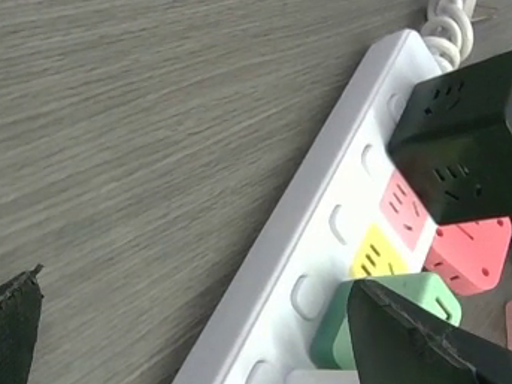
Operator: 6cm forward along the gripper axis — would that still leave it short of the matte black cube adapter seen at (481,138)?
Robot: Yes.
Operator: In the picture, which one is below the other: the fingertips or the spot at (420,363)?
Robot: The spot at (420,363).
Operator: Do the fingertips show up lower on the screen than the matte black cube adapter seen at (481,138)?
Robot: Yes.
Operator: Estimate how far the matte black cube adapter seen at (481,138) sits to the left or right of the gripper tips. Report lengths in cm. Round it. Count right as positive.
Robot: 12
